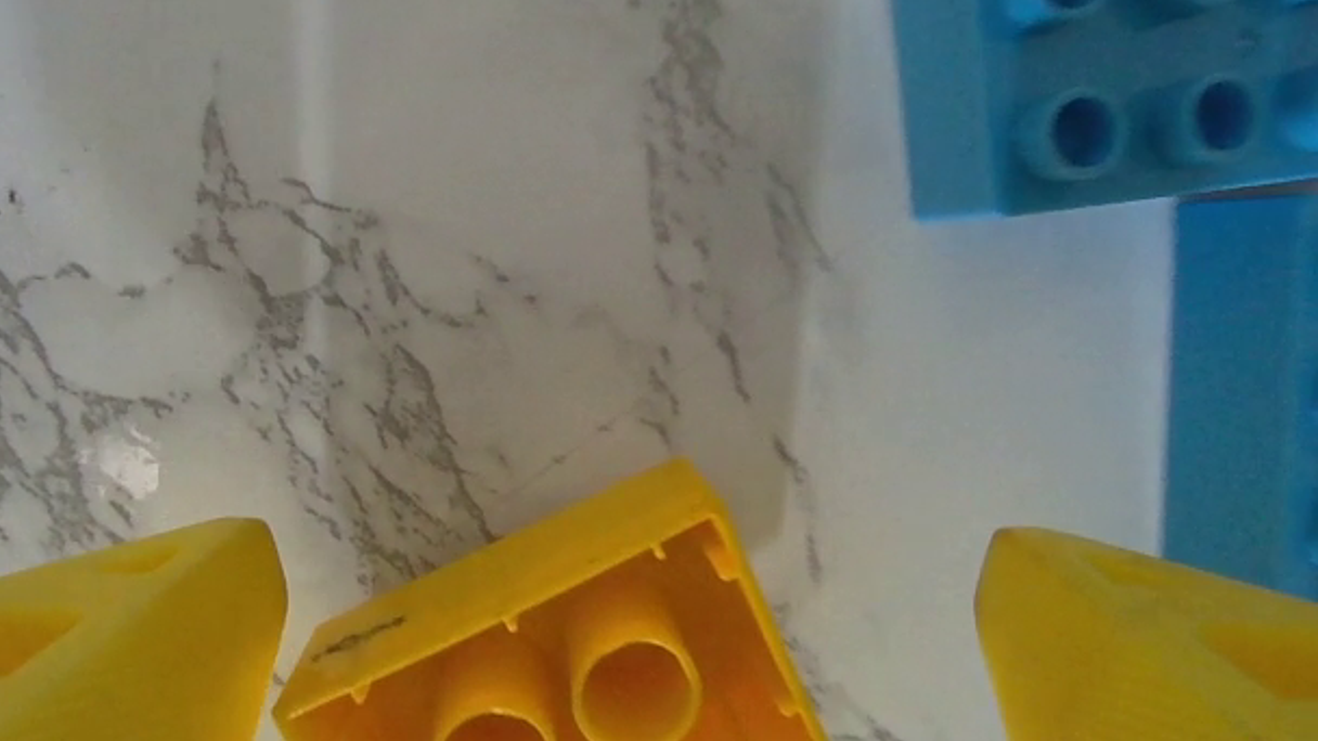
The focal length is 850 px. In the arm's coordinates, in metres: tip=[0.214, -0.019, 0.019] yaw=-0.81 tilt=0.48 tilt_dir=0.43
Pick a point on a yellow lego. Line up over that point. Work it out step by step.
Yellow lego: pixel (560, 687)
Going straight down, the gripper lands at: (629, 568)
Error right in the picture ≈ -0.009 m
Error up in the picture ≈ -0.011 m
Picture right, in the arm's axes = (cos(yaw), sin(yaw)) = (cos(-0.81), sin(-0.81)) = (0.689, -0.724)
Picture up, in the arm's axes = (-sin(yaw), cos(yaw)) = (0.724, 0.689)
Move = error right * picture right + error up * picture up = -0.009 * (0.689, -0.724) + (-0.011) * (0.724, 0.689) = (-0.014, -0.001) m
Target = tip + move = (0.214, -0.019) + (-0.014, -0.001) = (0.200, -0.020) m
Length of the move = sqrt((-0.014)^2 + (-0.001)^2) = 0.014 m
Lined up before the move (within 0.02 m)? 0.014 < 0.02, so yes
